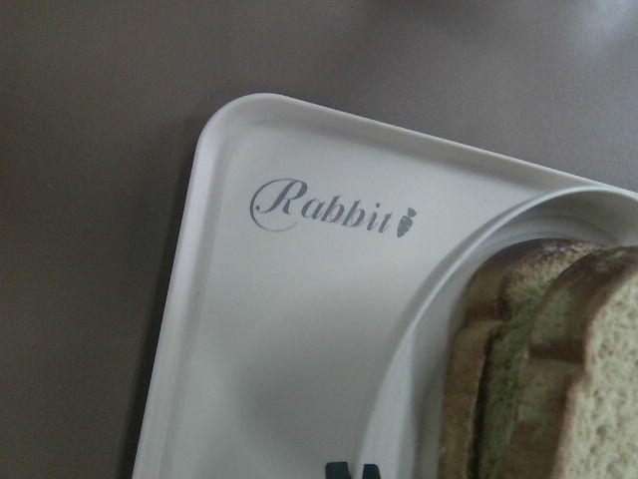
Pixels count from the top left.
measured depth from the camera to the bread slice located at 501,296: 16.2 cm.
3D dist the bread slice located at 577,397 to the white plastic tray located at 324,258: 12.9 cm.
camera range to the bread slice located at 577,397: 13.6 cm.
